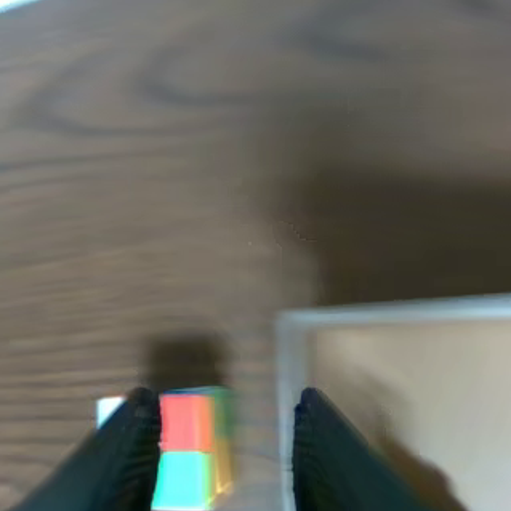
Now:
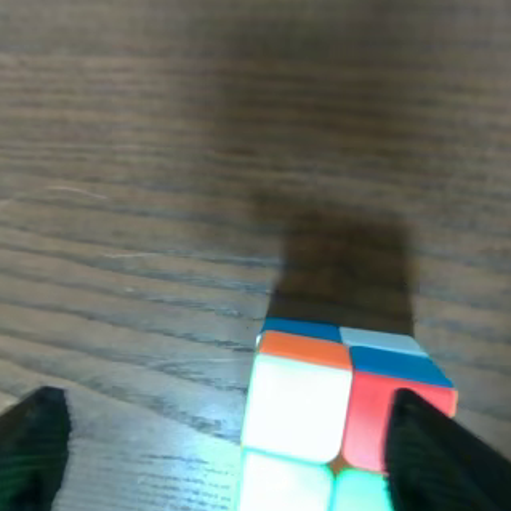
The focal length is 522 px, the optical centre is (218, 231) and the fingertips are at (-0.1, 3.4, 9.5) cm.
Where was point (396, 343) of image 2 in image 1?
[213, 390]
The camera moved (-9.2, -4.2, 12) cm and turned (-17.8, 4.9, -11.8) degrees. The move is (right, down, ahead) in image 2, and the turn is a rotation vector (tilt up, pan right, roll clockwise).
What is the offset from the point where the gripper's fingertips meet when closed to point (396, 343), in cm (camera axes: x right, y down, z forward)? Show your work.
Same point in image 1: (213, 390)
Lens distortion: small
Corrected for the turn = (213, 390) rotated by (17.8, -4.9, 11.8) degrees = (154, 216)
Shift in x = 154 − 396 = -242 px
Pixels from centre = 154 − 218 = -64 px
Depth = (focal length × move right − pixels from centre × move ahead) / shift = (522 × (-9.2) − (-64) × 12) / (-242) = (-4802.4 − (-768)) / (-242) = -4034.4 / (-242) = 16.7 cm
Right of the camera = (x − centre x) × depth / focal length = (396 − 218) × 16.7 / 522 = 5.7 cm
Down from the camera = (y − centre y) × depth / focal length = (343 − 231) × 16.7 / 522 = 3.6 cm
From the fingertips = (right, down, depth) − fingertips = (5.7, 3.6, 16.7) − (-0.1, 3.4, 9.5) = (5.8, 0.2, 7.2) cm
Between the fingers? no
